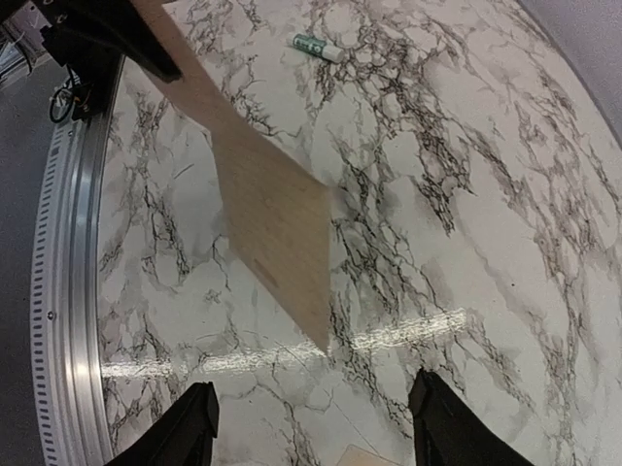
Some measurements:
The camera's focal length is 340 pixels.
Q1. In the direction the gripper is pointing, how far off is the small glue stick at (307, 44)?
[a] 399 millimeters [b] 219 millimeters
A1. a

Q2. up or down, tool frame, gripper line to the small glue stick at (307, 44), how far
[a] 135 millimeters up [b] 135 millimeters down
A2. a

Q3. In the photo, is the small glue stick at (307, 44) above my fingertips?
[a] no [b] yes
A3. b

